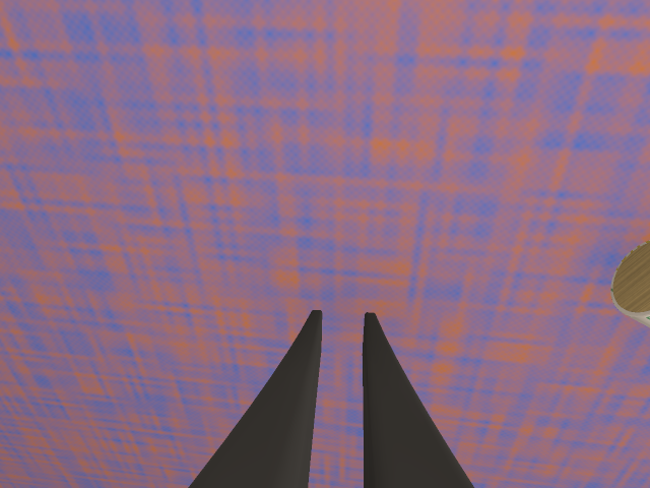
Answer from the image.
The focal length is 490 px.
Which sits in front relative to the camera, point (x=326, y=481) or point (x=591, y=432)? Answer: point (x=591, y=432)
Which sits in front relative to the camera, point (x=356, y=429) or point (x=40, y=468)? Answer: point (x=356, y=429)
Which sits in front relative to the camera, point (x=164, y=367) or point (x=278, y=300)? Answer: point (x=278, y=300)
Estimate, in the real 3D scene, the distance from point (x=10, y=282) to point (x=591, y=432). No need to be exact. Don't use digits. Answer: eight inches
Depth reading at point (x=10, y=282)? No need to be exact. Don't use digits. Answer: seven inches
